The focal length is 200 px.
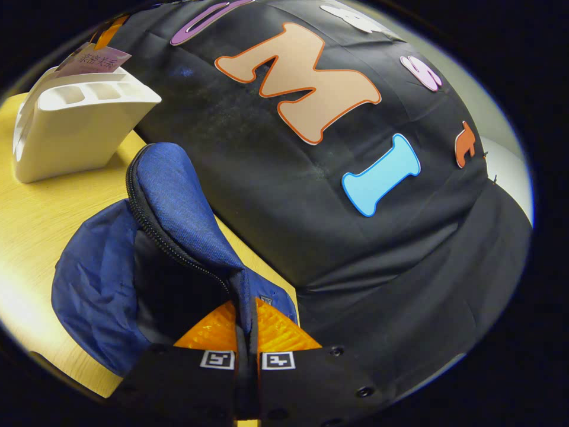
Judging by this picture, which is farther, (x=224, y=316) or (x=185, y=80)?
(x=185, y=80)

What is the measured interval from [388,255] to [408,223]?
5.58 inches

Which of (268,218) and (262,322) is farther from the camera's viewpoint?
(268,218)

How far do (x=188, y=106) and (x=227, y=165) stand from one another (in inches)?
8.23

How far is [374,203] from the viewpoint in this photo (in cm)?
51.4

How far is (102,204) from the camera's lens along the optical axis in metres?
0.19

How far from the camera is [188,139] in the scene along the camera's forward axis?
39.7 cm

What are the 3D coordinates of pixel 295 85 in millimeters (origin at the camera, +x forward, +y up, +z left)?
(350, 340, -43)

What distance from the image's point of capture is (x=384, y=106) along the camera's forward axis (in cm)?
39.6

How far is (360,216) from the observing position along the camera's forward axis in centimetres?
52.5

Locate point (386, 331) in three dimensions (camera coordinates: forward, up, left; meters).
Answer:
(0.542, -0.522, -0.445)

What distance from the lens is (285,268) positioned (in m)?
0.58

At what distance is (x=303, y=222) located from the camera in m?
0.52

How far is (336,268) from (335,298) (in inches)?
6.53

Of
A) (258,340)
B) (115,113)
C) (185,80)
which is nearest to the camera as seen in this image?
(258,340)

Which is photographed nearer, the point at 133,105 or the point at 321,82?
the point at 133,105

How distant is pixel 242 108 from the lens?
37.6 cm

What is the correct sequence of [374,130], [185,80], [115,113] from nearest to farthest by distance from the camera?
[115,113] < [185,80] < [374,130]

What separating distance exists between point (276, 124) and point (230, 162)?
0.15 meters

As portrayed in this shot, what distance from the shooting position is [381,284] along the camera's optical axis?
636 millimetres

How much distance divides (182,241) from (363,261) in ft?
2.03

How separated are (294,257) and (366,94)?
22.37 inches

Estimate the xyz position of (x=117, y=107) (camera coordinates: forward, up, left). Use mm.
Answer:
(137, 168, 210)
